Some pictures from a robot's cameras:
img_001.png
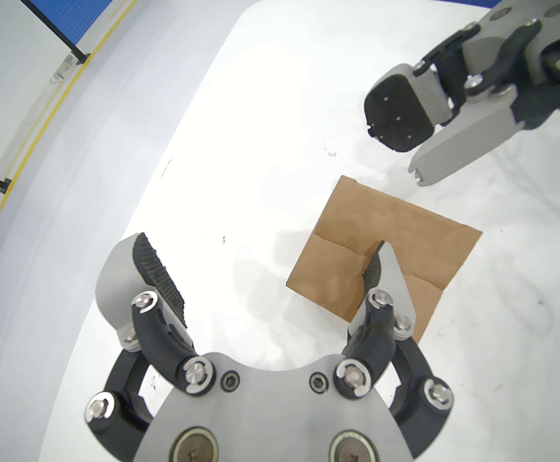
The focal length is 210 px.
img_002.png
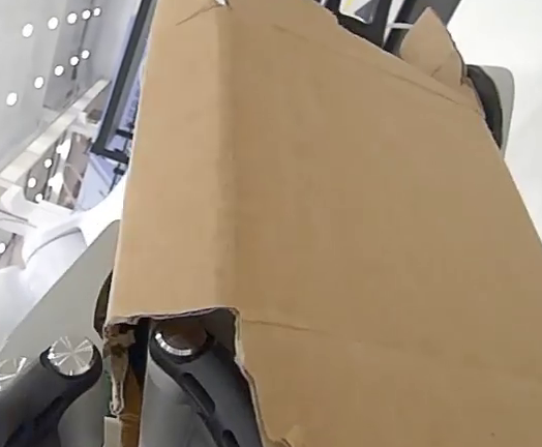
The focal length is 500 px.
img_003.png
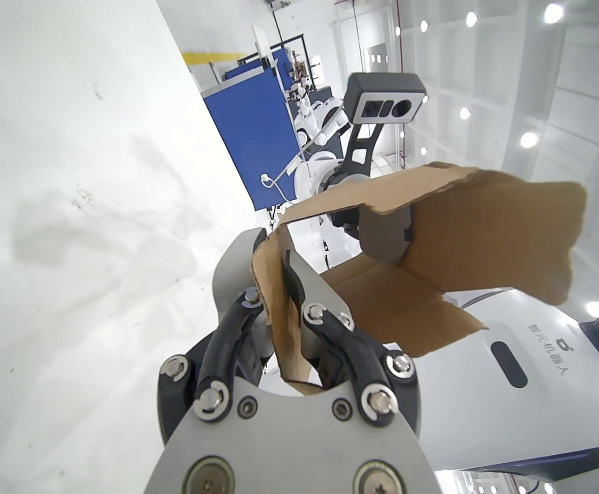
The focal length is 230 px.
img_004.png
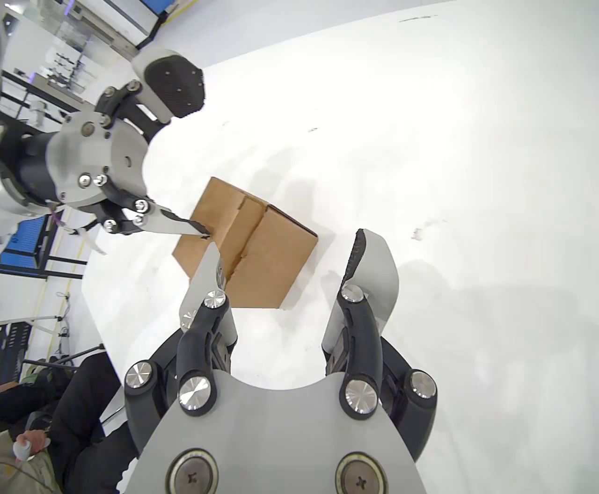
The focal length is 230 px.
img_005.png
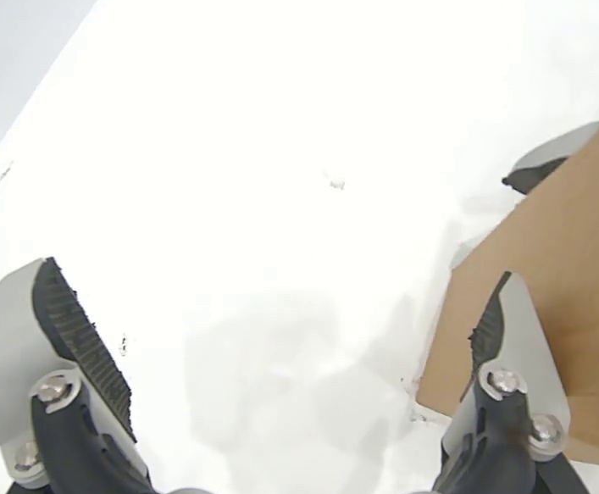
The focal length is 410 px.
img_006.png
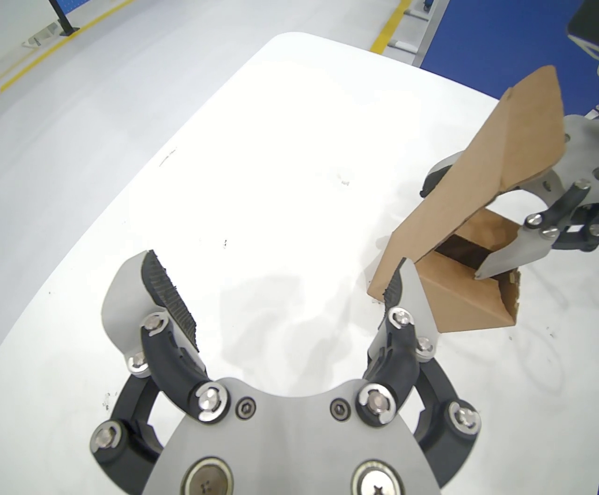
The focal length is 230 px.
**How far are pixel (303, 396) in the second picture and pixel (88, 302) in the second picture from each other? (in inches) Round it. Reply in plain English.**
Somewhere around 2 in.

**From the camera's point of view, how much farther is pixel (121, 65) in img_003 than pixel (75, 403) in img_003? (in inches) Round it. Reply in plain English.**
Just about 5 in.

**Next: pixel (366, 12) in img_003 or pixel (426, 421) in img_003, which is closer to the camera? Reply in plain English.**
The closer one is pixel (426, 421) in img_003.

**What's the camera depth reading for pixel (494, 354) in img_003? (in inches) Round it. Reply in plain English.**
It's 13 in away.

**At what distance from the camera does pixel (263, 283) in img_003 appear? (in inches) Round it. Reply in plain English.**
Looks like 4 in.

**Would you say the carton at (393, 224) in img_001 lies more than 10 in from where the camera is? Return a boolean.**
False

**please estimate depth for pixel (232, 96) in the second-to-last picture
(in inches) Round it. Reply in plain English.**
About 11 in from the camera.

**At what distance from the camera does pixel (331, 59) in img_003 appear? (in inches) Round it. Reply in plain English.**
It's roughly 211 in from the lens.

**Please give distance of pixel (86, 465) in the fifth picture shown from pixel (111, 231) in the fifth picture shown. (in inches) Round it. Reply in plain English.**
Estimated: 8 in.

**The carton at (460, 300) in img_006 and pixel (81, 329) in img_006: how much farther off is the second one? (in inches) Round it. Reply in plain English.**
By about 2 in.

